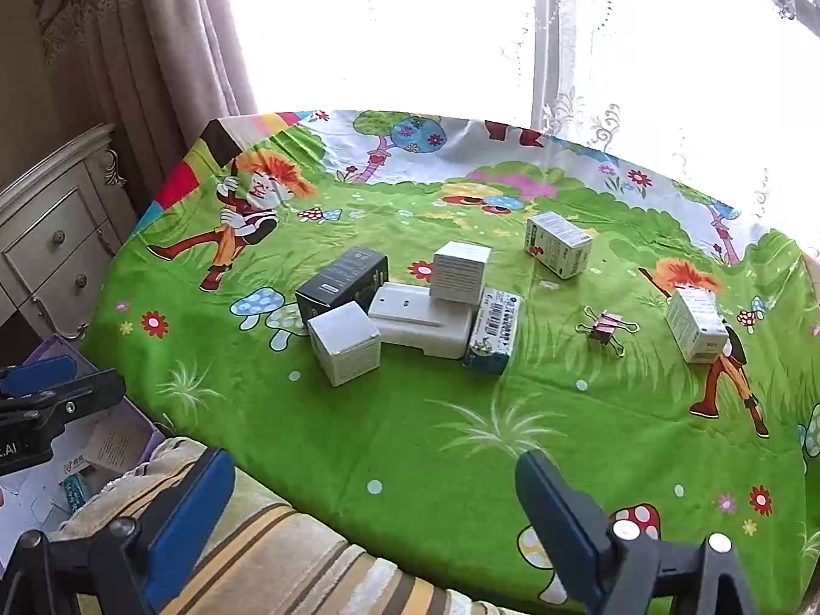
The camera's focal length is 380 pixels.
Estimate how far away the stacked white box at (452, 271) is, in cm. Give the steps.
Physical size ≈ 4.2 cm
Edges: (431, 267), (484, 277)
Size in the image = √((484 − 431)² + (277 − 267)²) = 54 px
Depth = focal length × physical size / size in the image = 380 × 4.2 / 54 = 29.6 cm
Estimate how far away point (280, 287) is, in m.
0.374
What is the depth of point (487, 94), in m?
0.571
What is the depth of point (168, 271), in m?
0.379
